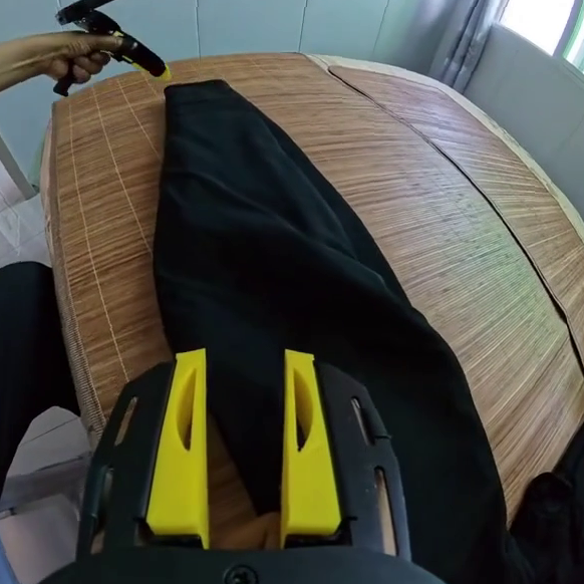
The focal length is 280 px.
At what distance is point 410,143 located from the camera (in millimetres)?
557

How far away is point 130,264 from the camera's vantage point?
0.901ft

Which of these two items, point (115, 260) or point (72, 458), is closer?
point (115, 260)

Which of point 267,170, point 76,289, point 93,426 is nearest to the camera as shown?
point 93,426

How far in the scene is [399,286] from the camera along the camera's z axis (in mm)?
325

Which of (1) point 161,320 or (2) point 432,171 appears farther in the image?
(2) point 432,171

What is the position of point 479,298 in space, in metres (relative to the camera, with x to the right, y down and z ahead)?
(0.268, -0.006, 0.364)

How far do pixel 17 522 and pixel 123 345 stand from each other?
3.113 feet

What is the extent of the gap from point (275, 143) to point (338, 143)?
14.6 cm

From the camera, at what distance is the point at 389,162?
0.487 metres

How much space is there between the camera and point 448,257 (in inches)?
15.23

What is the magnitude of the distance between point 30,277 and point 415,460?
0.480 meters

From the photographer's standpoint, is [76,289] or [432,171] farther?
[432,171]

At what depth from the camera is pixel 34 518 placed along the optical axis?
1.336ft

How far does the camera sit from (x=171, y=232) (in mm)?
270

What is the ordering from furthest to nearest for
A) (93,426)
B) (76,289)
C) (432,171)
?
1. (432,171)
2. (76,289)
3. (93,426)

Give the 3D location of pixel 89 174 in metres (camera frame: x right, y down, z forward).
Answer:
(-0.296, -0.204, 0.354)

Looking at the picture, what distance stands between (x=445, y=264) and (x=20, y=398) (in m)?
0.584

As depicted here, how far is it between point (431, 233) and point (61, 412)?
1026 millimetres

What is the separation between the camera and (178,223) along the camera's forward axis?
27.2 cm

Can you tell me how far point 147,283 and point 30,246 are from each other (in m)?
1.268

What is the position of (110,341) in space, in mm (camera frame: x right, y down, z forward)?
(-171, 39, 226)

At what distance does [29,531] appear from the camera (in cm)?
37.6
